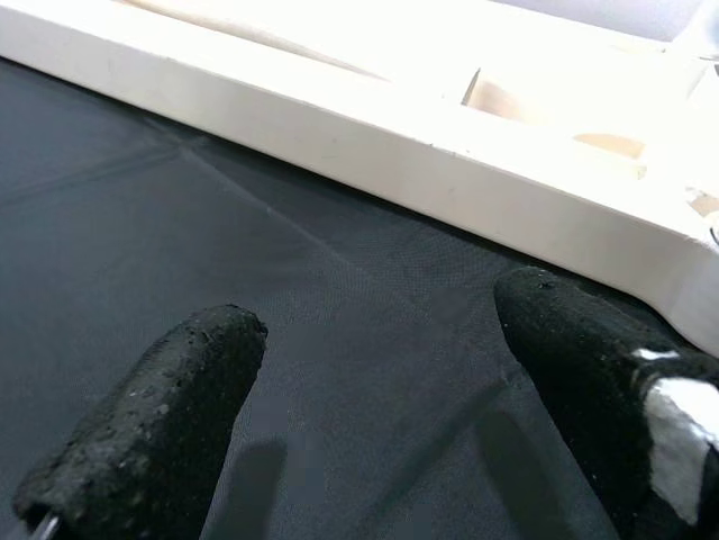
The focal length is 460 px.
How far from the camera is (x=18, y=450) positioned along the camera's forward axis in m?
0.121

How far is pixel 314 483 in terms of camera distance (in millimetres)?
123

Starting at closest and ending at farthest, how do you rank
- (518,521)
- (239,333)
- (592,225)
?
(239,333)
(518,521)
(592,225)

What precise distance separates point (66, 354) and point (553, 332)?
5.62 inches

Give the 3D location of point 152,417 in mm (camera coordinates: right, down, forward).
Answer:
(-28, 20, 62)

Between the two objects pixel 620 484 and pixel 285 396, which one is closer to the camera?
pixel 620 484

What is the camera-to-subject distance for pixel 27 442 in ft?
0.404

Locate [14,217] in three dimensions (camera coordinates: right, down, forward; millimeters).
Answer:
(-141, -21, 184)

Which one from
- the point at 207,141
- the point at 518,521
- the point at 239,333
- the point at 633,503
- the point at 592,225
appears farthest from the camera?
the point at 207,141

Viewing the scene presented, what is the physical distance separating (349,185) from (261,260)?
2.48 inches

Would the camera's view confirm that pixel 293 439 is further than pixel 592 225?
No

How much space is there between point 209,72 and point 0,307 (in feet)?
0.443

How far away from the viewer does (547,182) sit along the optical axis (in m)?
0.177

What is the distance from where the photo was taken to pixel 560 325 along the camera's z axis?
0.076 metres

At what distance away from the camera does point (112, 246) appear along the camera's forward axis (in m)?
0.179

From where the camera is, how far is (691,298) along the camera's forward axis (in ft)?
0.548

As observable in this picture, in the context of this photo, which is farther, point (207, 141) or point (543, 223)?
point (207, 141)

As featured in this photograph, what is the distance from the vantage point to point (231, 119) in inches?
9.00

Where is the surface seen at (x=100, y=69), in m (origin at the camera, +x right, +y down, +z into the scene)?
(-0.144, -0.110, 0.250)

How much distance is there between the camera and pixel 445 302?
0.575ft

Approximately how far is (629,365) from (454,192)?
0.468ft

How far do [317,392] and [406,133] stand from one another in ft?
0.372

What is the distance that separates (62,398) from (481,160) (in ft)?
0.549
